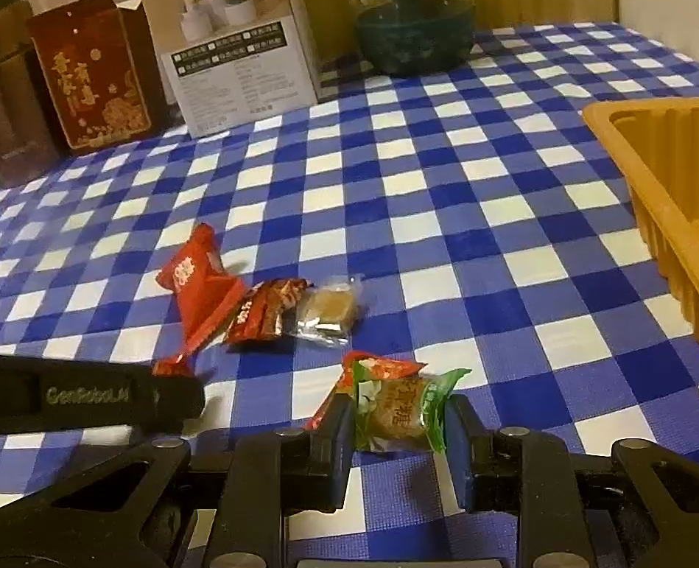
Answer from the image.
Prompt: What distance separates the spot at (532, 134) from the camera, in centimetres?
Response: about 37.9 cm

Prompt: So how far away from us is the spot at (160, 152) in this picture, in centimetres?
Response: about 50.2 cm

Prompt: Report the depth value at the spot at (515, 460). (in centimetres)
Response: about 9.3 cm

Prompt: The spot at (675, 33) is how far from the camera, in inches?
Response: about 19.0 in

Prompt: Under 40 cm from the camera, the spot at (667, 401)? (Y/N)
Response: Y

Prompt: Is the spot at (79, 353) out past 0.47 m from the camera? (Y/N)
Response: N

